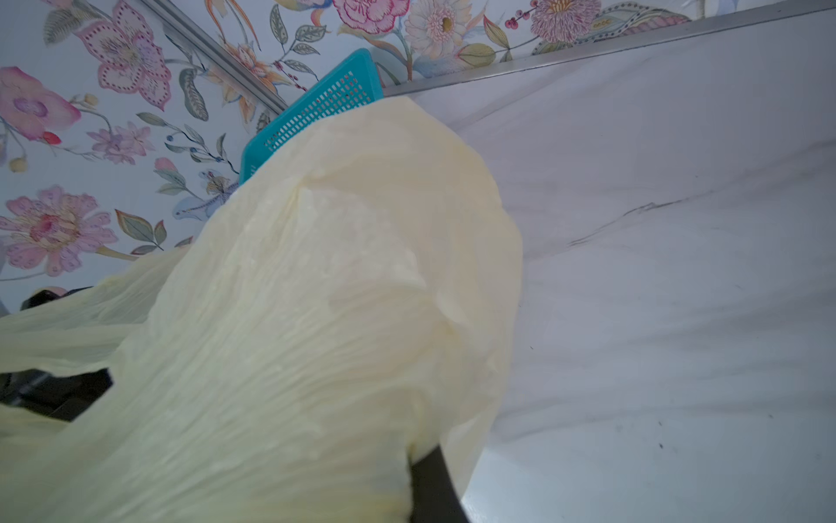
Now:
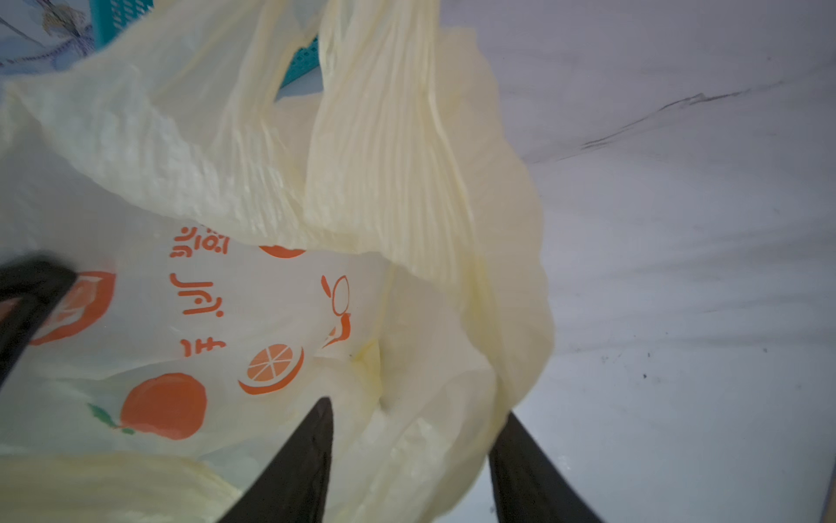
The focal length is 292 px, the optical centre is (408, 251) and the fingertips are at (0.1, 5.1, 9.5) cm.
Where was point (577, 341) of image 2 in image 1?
[593, 410]
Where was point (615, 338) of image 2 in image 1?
[626, 407]
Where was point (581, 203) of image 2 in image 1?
[576, 287]
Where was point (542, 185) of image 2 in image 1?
[541, 276]
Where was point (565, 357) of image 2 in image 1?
[584, 427]
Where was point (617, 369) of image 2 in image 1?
[634, 439]
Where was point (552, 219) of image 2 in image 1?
[554, 301]
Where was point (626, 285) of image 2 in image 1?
[626, 356]
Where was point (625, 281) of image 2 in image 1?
[624, 352]
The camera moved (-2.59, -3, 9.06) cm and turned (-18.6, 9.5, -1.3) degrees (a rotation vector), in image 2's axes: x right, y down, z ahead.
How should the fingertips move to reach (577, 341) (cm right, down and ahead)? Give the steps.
Same point in image 1: (593, 410)
Lens distortion: small
Corrected for the turn = (593, 410) rotated by (18.6, -9.5, 1.3) degrees = (514, 298)
Shift in x = 514 − 577 = -63 px
Pixels from centre = 514 − 408 = 106 px
Depth = (focal length × move right − pixels from centre × move ahead) ÷ shift = (292 × (-2.59) − 106 × 9.06) ÷ (-63) = (-756.28 − 960.36) ÷ (-63) = -1716.64 ÷ (-63) = 27.2 cm
Right of the camera ≈ 15.8 cm
Down from the camera ≈ 7.9 cm
Offset = (right, down, depth) − fingertips = (15.8, 7.9, 27.2) − (0.1, 5.1, 9.5) = (15.7, 2.8, 17.7) cm
Between the fingers? no
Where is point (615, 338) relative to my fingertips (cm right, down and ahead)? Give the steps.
Same point in image 1: (626, 407)
Lens distortion: small
Corrected for the turn = (626, 407) rotated by (18.6, -9.5, 1.3) degrees = (539, 295)
Shift in x = 539 − 615 = -76 px
Pixels from centre = 539 − 408 = 131 px
Depth = (focal length × move right − pixels from centre × move ahead) ÷ shift = (292 × (-2.59) − 131 × 9.06) ÷ (-76) = (-756.28 − 1186.86) ÷ (-76) = -1943.14 ÷ (-76) = 25.6 cm
Right of the camera ≈ 18.2 cm
Down from the camera ≈ 7.2 cm
Offset = (right, down, depth) − fingertips = (18.2, 7.2, 25.6) − (0.1, 5.1, 9.5) = (18.1, 2.1, 16.1) cm
Between the fingers? no
